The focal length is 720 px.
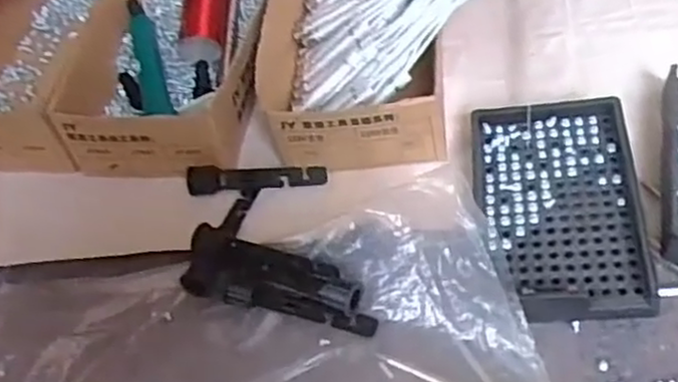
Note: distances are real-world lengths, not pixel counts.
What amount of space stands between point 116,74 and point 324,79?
0.151m

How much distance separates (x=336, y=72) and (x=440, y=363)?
0.654 ft

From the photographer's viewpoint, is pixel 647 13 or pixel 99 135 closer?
pixel 99 135

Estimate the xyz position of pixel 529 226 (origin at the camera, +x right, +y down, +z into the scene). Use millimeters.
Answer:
(104, 19, 389)

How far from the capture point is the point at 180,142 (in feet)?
1.466

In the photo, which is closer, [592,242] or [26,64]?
[592,242]

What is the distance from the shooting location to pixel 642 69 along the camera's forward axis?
462 mm

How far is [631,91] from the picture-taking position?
450mm

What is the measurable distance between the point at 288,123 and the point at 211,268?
0.093 meters

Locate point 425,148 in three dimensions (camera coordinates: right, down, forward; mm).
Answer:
(52, -25, 431)

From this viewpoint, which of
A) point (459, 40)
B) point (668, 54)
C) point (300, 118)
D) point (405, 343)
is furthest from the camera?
point (459, 40)

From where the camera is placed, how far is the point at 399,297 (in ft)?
1.237

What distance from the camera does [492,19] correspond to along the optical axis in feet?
1.720

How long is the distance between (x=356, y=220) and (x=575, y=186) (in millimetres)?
125

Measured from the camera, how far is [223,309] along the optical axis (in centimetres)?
39.4

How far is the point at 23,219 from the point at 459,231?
26.7cm

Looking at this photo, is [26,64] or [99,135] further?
[26,64]

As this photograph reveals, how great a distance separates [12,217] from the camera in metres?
0.449

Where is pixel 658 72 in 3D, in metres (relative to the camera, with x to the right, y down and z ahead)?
(0.209, -0.077, 0.457)

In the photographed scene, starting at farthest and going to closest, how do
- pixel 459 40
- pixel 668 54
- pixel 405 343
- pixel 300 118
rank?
pixel 459 40
pixel 668 54
pixel 300 118
pixel 405 343

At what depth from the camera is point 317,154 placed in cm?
44.3

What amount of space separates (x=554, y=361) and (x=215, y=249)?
7.52 inches

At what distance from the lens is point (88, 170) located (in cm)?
47.7
